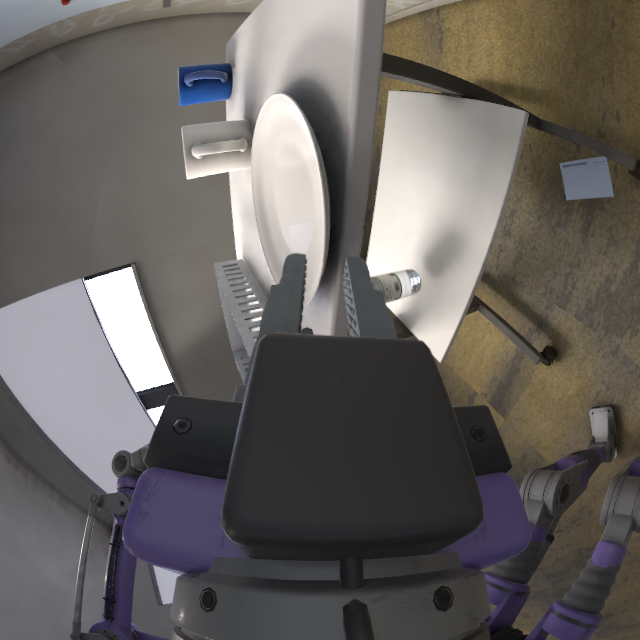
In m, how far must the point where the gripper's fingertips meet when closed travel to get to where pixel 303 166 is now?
0.107

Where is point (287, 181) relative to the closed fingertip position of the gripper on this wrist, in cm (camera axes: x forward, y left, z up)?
(8.9, 3.3, 10.0)

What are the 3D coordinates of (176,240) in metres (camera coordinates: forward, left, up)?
(1.147, 0.622, 0.344)

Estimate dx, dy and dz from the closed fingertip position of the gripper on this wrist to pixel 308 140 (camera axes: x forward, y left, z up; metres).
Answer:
(0.019, 0.011, 0.100)

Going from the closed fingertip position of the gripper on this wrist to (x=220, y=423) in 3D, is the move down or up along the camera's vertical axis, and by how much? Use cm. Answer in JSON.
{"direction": "down", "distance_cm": 5.2}

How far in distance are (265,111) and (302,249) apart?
0.466 feet

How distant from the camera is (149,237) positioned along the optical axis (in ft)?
3.550

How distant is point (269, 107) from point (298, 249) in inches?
5.52

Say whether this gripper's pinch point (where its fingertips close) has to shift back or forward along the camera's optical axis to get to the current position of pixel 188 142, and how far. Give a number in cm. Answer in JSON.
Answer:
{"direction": "forward", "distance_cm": 13.9}

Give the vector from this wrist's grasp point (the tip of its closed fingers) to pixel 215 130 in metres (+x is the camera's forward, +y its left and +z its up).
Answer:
(0.151, 0.141, 0.220)

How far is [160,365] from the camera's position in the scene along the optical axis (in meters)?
1.494

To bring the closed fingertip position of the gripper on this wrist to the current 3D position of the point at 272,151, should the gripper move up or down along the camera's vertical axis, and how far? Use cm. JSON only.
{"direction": "up", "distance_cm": 14.3}

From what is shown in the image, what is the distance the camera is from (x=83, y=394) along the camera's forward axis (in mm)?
1273

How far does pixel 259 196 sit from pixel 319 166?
18.5cm

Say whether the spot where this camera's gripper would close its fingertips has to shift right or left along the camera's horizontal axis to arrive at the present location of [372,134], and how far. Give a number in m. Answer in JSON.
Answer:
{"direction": "right", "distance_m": 0.031}

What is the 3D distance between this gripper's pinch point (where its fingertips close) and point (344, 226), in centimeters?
5.2

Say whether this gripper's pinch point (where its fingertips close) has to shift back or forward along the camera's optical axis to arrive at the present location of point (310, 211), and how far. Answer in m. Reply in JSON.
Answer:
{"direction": "forward", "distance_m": 0.060}

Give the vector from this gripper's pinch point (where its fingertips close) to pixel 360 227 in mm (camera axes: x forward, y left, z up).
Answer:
(40, -26, 38)

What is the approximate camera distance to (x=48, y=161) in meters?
0.692

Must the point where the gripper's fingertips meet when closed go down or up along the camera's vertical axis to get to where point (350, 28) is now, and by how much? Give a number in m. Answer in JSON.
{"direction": "up", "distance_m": 0.146}
